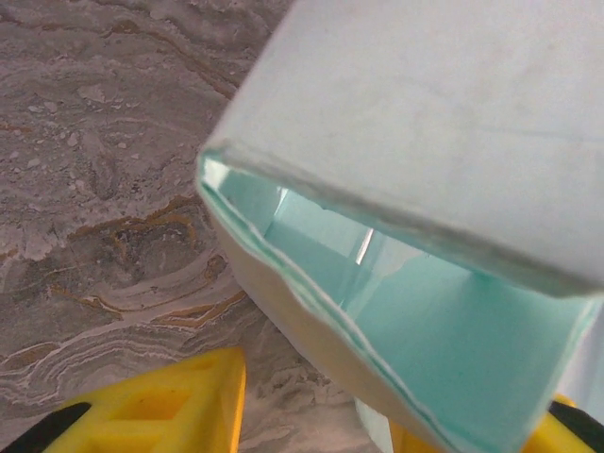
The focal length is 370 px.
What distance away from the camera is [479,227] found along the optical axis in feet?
0.11

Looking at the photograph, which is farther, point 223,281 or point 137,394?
point 223,281

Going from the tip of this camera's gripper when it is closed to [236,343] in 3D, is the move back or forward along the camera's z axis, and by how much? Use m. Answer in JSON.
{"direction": "forward", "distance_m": 0.037}

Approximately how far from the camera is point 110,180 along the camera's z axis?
13.9 cm

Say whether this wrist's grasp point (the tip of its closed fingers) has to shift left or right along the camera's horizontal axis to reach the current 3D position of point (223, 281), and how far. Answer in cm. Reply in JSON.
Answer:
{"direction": "left", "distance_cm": 3.2}

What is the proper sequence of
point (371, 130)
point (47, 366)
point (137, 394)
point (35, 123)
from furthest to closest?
point (35, 123), point (47, 366), point (137, 394), point (371, 130)

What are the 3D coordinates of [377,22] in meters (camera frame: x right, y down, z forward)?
(0.008, -0.024, 0.043)

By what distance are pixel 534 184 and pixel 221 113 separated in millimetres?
138

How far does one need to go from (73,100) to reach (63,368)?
100 mm

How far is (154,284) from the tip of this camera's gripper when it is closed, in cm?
6.9

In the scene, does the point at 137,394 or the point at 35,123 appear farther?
the point at 35,123

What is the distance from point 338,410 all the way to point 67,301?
101mm

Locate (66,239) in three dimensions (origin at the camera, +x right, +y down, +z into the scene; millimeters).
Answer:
(-86, 4, 131)

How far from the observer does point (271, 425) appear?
125 millimetres

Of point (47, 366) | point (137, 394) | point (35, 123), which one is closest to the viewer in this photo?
point (137, 394)

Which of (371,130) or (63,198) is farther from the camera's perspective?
(63,198)

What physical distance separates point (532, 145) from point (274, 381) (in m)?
0.12

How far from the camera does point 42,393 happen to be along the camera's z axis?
118 millimetres

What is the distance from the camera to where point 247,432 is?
4.86 inches

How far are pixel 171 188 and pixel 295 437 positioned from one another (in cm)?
10.0

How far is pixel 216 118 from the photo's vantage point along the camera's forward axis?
15.1 cm

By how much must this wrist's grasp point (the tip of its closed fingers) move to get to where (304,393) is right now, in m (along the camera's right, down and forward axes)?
(-0.002, 0.023, 0.036)

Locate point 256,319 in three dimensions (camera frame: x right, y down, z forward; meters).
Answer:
(-0.018, 0.033, 0.133)

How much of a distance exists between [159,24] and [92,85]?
40mm

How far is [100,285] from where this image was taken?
12.9 cm

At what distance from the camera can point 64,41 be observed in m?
0.15

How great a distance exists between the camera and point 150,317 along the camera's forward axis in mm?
128
